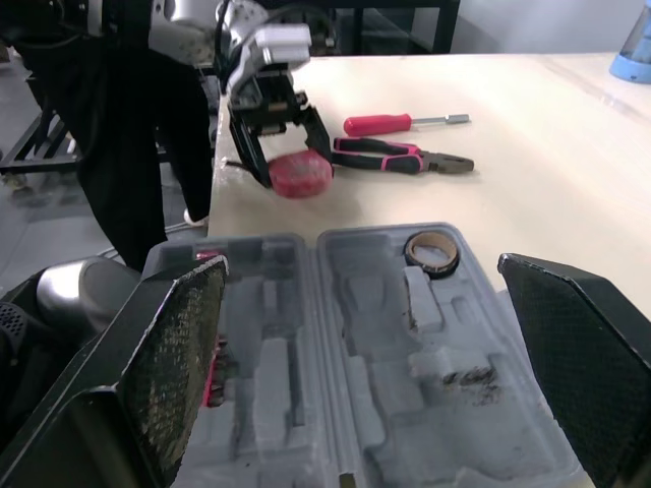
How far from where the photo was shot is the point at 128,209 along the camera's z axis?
0.877m

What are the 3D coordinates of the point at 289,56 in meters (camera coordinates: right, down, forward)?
(-0.027, -0.142, 0.297)

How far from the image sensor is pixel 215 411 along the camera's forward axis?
0.719ft

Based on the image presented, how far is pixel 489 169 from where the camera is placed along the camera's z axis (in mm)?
433

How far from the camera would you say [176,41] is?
35.0 cm

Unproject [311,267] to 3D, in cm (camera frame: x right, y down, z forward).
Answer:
(-1.0, 1.7, 30.3)

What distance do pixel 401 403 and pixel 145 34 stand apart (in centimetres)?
35.8

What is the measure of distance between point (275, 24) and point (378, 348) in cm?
24.5

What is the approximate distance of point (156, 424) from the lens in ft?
0.201

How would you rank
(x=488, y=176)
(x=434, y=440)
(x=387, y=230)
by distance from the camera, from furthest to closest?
1. (x=488, y=176)
2. (x=387, y=230)
3. (x=434, y=440)

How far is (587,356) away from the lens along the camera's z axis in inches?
2.65

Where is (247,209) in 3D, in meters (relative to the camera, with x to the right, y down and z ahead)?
(-0.072, -0.033, 0.367)

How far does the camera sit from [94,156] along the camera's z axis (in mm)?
816

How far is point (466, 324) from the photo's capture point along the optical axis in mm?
270

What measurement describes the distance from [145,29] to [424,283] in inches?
12.43

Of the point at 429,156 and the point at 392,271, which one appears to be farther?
the point at 429,156

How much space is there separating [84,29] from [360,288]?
1.048ft

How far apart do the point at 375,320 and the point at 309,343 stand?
0.048m

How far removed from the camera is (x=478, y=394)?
23.3cm

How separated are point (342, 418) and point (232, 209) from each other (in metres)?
0.217

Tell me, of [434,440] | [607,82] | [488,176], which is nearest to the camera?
[434,440]

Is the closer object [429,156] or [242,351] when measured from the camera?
[242,351]

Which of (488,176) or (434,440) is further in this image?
(488,176)
